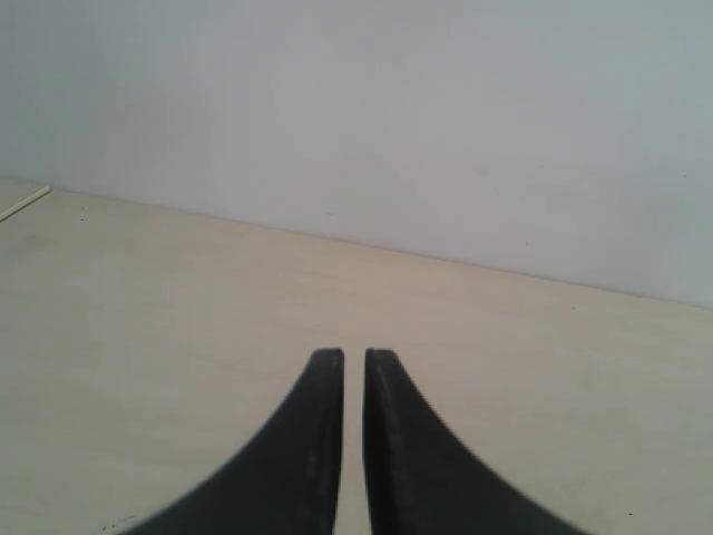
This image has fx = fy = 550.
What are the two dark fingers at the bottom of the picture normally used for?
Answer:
Gripping and picking things up
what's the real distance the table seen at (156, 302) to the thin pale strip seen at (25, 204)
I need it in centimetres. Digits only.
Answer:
27.5
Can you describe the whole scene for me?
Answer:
Two dark gripper fingers reach in from the bottom over a broad, pale tan surface that is almost empty. A plain greyish wall rises behind it, and a thin pale strip lies at the far left. There are a few small dark marks on the surface.
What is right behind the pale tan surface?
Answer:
A plain greyish wall
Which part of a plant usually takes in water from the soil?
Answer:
The roots
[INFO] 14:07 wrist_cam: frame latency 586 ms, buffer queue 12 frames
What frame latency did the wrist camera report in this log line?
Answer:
The wrist camera reported a frame latency of 586 ms.
